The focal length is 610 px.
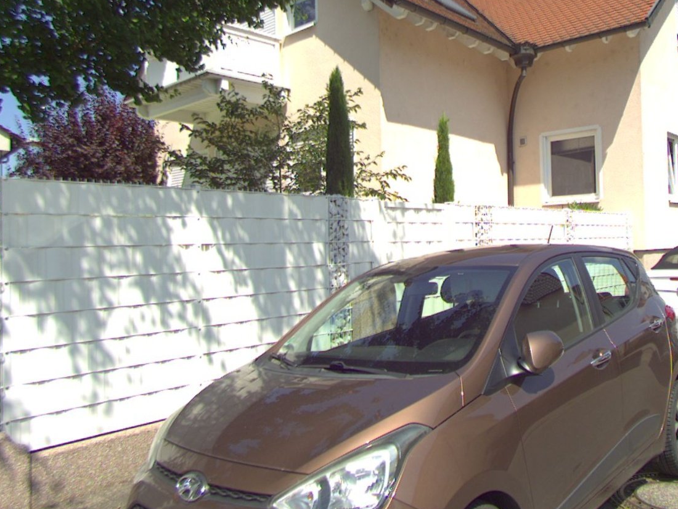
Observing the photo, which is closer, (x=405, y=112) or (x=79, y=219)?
(x=79, y=219)

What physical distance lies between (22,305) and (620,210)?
1000 centimetres

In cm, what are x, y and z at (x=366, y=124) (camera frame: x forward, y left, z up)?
(1014, -47, 209)

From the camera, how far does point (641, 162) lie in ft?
34.9

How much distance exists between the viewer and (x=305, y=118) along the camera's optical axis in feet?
25.5

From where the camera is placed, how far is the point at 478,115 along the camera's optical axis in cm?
1180

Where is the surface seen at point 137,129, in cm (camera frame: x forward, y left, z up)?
(1409, 448, 270)

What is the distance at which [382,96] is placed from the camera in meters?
9.93

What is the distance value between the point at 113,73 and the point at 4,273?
3.53 metres

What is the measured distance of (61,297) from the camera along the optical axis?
411 centimetres

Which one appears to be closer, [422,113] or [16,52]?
[16,52]

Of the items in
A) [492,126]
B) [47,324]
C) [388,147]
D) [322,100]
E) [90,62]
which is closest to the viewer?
[47,324]

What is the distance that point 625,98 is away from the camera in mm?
10764

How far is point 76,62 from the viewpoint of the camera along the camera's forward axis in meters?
6.25

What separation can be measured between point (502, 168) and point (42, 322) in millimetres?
10113

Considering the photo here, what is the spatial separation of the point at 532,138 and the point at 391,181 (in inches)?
155

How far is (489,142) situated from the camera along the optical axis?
12054mm

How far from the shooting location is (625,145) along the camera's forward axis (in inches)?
426

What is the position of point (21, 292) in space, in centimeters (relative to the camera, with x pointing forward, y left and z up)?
(396, 194, -22)

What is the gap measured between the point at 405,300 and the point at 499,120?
30.0 ft

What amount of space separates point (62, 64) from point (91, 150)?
28.9 feet

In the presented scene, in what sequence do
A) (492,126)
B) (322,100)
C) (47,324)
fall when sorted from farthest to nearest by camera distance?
(492,126)
(322,100)
(47,324)

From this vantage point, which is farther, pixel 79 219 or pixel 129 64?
pixel 129 64
